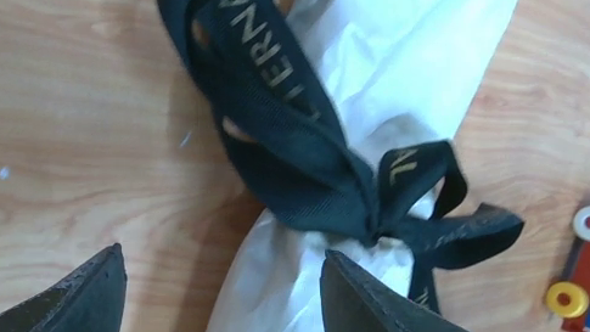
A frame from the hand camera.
Is the robot's tool lined up with the black ribbon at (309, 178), allowing 40 millimetres of error? (Y/N)
Answer:
Y
Teleop check — nudging the hand 56 millimetres forward, would it still be short of the black ribbon? (Y/N)
Answer:
N
